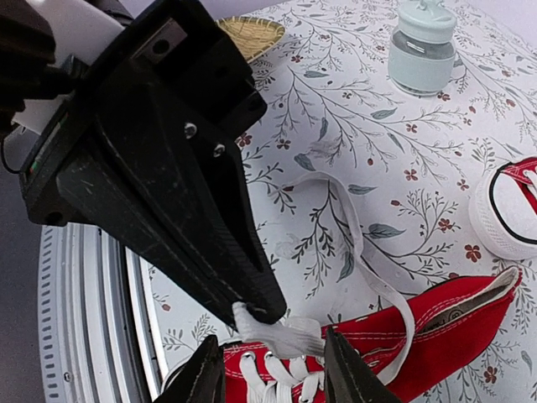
Dragging both straight at the camera, does the red shoe near (463, 306) reach it before the grey-lidded jar near (422, 49)?
[A] no
[B] yes
B
Would a small pan to the right move the grey-lidded jar near (422, 49) closer to the edge of the picture?
[A] yes
[B] no
B
